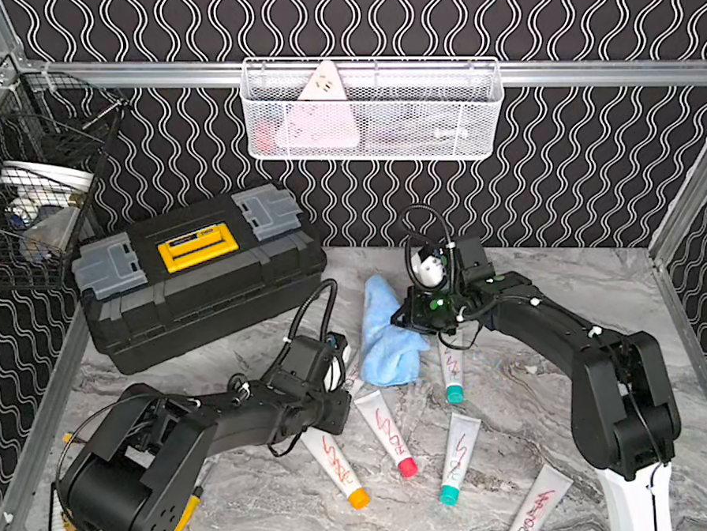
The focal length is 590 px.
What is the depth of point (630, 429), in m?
0.598
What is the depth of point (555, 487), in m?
0.904
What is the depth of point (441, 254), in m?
0.861
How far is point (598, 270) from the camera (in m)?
1.204
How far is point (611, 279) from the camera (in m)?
1.185
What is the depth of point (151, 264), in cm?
96.8
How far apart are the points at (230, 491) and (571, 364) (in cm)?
56.0
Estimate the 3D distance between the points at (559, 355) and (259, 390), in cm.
35.0
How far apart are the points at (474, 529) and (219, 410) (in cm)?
48.1
